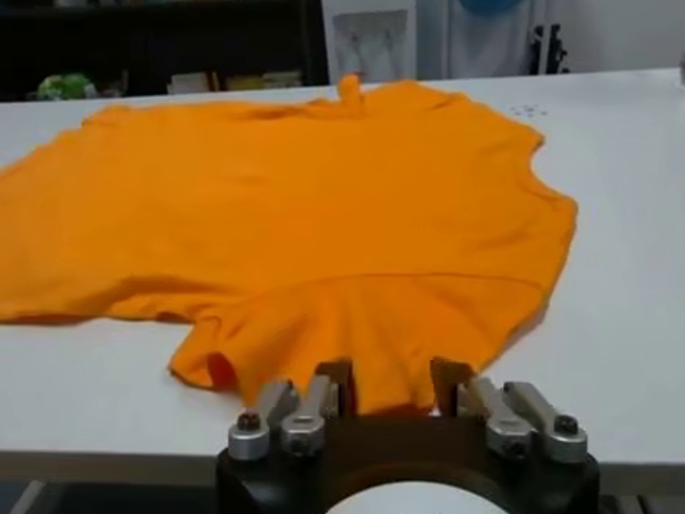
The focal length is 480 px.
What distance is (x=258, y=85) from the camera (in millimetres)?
1932

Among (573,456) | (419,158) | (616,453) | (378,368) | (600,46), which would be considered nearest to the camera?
(573,456)

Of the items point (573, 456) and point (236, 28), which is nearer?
point (573, 456)

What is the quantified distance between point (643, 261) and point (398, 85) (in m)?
0.43

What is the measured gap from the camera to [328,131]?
0.53 metres

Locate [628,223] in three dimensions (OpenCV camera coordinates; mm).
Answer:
(199, -23, 321)

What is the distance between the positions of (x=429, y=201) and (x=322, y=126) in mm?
222

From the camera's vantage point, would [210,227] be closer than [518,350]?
No

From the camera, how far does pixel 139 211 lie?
0.40 metres

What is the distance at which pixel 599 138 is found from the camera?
0.45 meters

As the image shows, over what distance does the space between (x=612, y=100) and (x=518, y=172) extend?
9.96 inches

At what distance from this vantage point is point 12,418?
23.4cm

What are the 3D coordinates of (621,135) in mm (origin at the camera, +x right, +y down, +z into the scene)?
(274, -119, 453)

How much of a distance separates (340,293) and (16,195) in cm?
35.6

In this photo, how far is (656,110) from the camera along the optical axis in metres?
0.50

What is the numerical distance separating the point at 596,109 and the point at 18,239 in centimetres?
57.6

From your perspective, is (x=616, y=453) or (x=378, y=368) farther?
(x=378, y=368)

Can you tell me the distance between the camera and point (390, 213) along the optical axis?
359mm

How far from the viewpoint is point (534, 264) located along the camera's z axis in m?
0.29

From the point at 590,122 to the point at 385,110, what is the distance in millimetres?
226

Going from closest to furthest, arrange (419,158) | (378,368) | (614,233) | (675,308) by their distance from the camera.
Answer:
(378,368) < (675,308) < (614,233) < (419,158)

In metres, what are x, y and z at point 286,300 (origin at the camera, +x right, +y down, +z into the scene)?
(-0.031, 0.024, 0.266)

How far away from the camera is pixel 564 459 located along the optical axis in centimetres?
14.1
